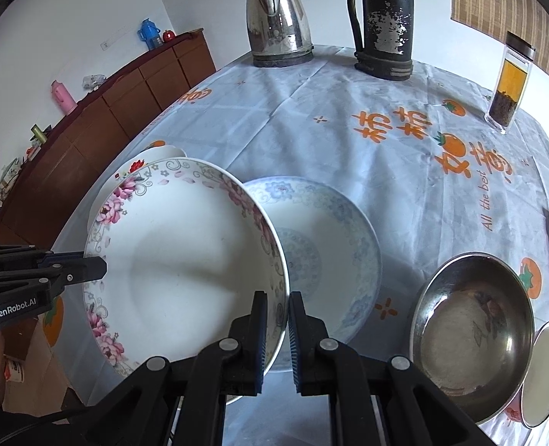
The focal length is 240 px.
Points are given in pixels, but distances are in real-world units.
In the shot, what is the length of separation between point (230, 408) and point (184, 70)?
247.2 centimetres

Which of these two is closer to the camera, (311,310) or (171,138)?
(311,310)

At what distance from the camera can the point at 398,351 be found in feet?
0.506

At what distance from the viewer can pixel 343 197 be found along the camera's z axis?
0.678 ft

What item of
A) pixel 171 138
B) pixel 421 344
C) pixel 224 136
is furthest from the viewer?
pixel 171 138

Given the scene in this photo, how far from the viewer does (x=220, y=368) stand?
62 mm

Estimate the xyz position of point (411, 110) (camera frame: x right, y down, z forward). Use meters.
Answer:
(0.234, -0.197, 0.321)

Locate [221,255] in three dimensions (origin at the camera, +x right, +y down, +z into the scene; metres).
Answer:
(-0.037, 0.022, 0.160)

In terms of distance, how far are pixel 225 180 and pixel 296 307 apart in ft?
0.306

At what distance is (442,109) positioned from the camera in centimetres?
31.9

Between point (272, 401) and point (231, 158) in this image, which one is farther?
point (231, 158)

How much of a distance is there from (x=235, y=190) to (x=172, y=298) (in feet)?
0.307

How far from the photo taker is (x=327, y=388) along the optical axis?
6.2cm

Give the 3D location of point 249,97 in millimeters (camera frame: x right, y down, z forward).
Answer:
(-48, -242, 408)

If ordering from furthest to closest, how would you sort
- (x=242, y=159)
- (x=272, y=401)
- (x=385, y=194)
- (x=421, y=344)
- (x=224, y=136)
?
(x=224, y=136) > (x=242, y=159) > (x=385, y=194) > (x=272, y=401) > (x=421, y=344)

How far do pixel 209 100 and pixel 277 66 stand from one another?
0.635ft

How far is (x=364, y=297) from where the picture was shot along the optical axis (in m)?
0.162

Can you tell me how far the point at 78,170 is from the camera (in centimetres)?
130.4

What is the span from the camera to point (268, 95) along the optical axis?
1.311 ft

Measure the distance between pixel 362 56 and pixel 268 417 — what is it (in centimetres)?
61.5

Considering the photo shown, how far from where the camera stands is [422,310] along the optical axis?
0.124 metres

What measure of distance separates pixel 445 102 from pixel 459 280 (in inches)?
15.85

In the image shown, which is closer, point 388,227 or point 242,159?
point 388,227
